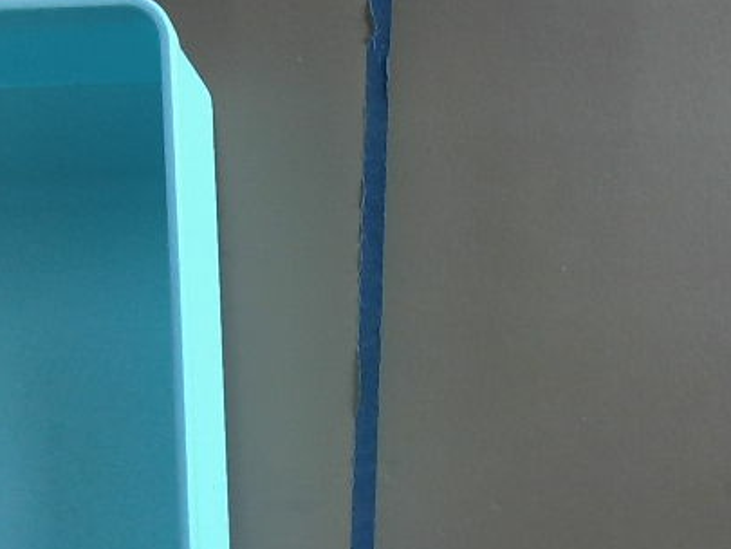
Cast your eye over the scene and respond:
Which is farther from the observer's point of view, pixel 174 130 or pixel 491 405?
pixel 491 405

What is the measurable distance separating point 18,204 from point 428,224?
17.5cm

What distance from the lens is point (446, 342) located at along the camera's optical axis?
0.37 meters

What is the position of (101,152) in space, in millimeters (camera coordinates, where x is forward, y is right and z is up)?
(359, -112, 52)

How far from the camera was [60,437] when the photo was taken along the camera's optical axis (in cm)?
36.9

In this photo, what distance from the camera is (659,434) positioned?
37.2 cm

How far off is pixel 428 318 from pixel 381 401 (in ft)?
0.14

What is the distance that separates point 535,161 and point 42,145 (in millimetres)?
212

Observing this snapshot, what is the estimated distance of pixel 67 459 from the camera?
369 millimetres

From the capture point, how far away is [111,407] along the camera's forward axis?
36.7cm

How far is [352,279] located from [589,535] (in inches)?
6.14

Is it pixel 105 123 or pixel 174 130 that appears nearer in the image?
pixel 174 130

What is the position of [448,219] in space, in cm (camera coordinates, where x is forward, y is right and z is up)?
(36.6, 3.7, 2.4)

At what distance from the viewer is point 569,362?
14.58 inches

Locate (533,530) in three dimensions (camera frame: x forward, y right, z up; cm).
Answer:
(37.6, 7.5, -11.3)

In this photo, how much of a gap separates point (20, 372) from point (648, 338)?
0.895ft

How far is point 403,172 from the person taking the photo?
0.36 m

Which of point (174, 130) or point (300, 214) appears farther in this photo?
point (300, 214)

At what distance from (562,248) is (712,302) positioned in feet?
0.24

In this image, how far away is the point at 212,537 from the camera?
327 millimetres

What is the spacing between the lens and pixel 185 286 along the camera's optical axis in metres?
0.29
